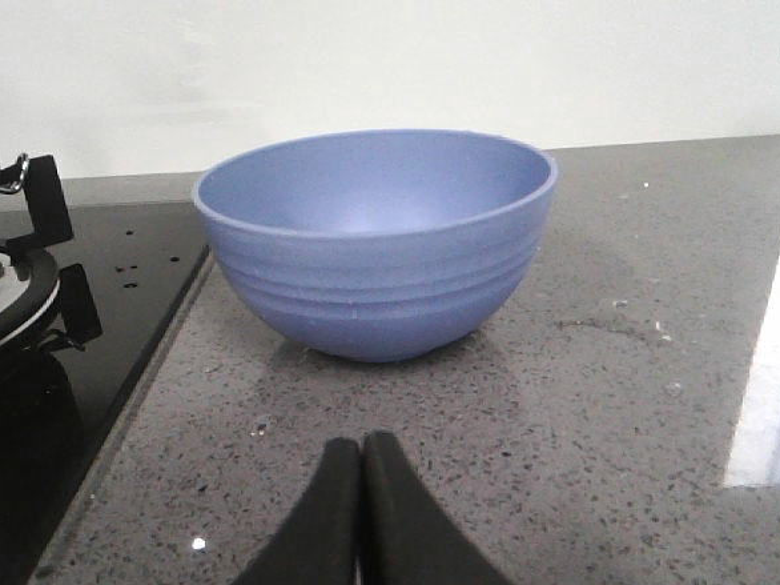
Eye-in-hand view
**Question:** camera view, up or down, to get the fingers pointed at the lighter blue bowl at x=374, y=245
**Answer:** Up.

**Question:** Camera-to-lighter blue bowl range? Round it.
**Answer:** 8 in.

